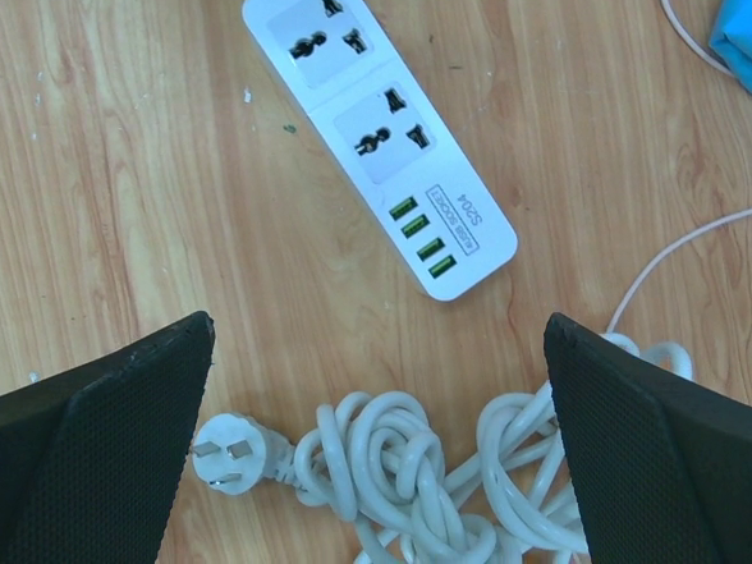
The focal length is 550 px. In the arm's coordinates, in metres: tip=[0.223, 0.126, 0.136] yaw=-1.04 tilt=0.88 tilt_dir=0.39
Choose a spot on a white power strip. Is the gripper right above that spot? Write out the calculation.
White power strip: at (322, 40)
Going straight down, the gripper lands at: (344, 293)
Offset right in the image ≈ -0.013 m
Offset up in the image ≈ 0.113 m
Image right, in the arm's axes = (cos(yaw), sin(yaw)) = (cos(-1.04), sin(-1.04)) = (0.506, -0.862)
Image up, in the arm's axes = (-sin(yaw), cos(yaw)) = (0.862, 0.506)
Move = offset right × image right + offset up × image up = -0.013 × (0.506, -0.862) + 0.113 × (0.862, 0.506) = (0.091, 0.068) m
Target = tip + move = (0.223, 0.126) + (0.091, 0.068) = (0.314, 0.194) m
Distance to move = √(0.091² + 0.068²) = 0.114 m
Lined up (within 0.02 m)? 0.114 ≥ 0.02, so no
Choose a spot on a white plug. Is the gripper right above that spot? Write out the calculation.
White plug: at (243, 454)
Going straight down, the gripper lands at: (344, 293)
Offset right in the image ≈ -0.045 m
Offset up in the image ≈ -0.065 m
Image right, in the arm's axes = (cos(yaw), sin(yaw)) = (cos(-1.04), sin(-1.04)) = (0.506, -0.862)
Image up, in the arm's axes = (-sin(yaw), cos(yaw)) = (0.862, 0.506)
Move = offset right × image right + offset up × image up = -0.045 × (0.506, -0.862) + (-0.065) × (0.862, 0.506) = (-0.079, 0.006) m
Target = tip + move = (0.223, 0.126) + (-0.079, 0.006) = (0.144, 0.132) m
Distance to move = √((-0.079)² + 0.006²) = 0.079 m
Lined up (within 0.02 m)? 0.079 ≥ 0.02, so no
